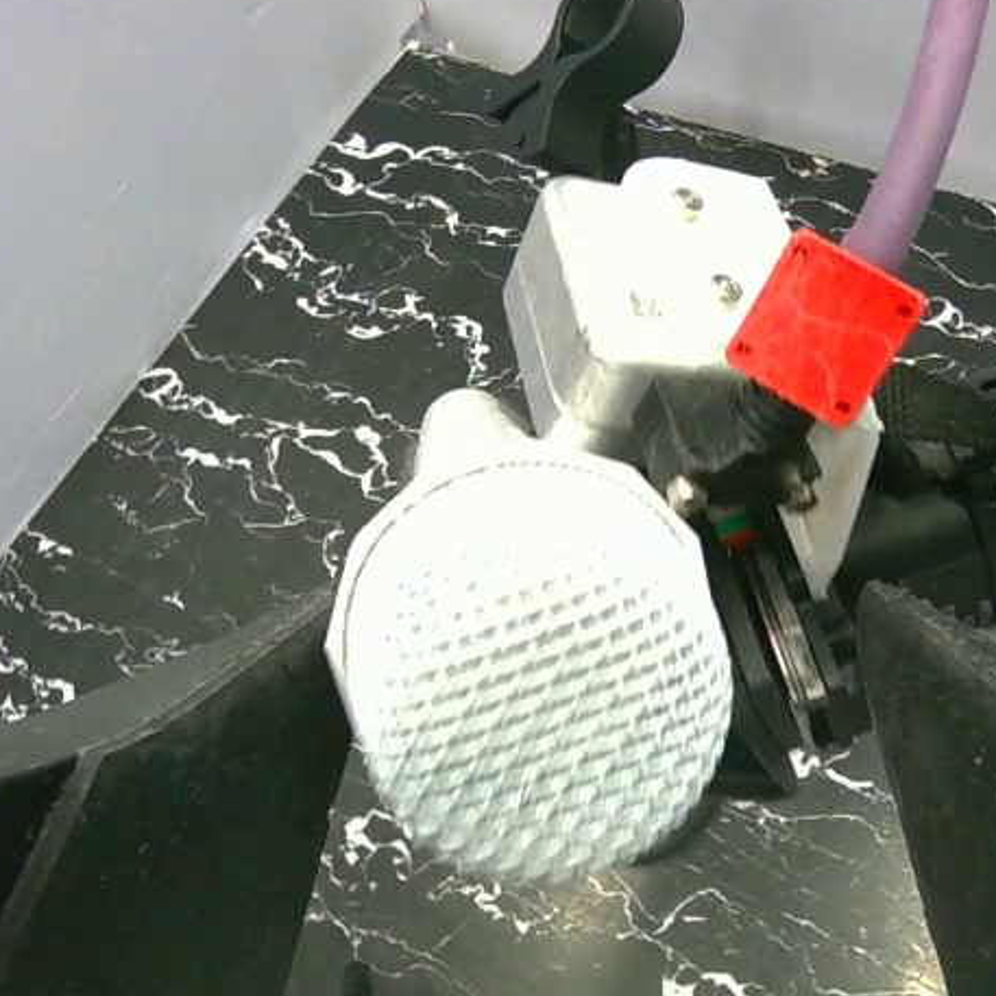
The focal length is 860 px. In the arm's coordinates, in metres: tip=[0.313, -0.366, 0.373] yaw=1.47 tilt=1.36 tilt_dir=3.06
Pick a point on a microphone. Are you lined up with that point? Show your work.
Microphone: pixel (532, 654)
Going straight down, the gripper lands at: (659, 834)
Error right in the image ≈ -0.004 m
Error up in the image ≈ -0.027 m (measured in the arm's xy plane; from this camera angle, the point appears above the landing spot)
Image right, in the arm's axes = (cos(yaw), sin(yaw)) = (cos(1.47), sin(1.47)) = (0.101, 0.995)
Image up, in the arm's axes = (-sin(yaw), cos(yaw)) = (-0.995, 0.101)
Move = error right × image right + error up × image up = -0.004 × (0.101, 0.995) + (-0.027) × (-0.995, 0.101) = (0.026, -0.007) m
Goal = tip + move = (0.313, -0.366) + (0.026, -0.007) = (0.339, -0.373) m
Distance to move = √(0.026² + (-0.007)²) = 0.027 m
Lined up (within 0.02 m)? 0.027 ≥ 0.02, so no
